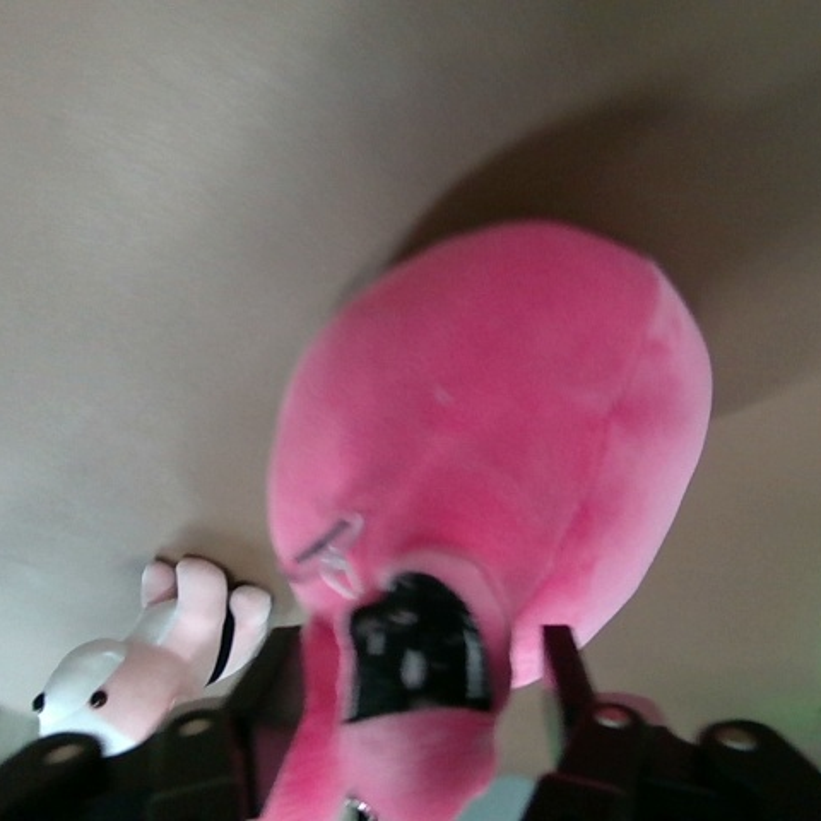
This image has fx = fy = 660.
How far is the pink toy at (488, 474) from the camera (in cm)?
18.1
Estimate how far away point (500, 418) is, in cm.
17.2
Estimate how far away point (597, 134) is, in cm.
21.3
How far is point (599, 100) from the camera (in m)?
0.20
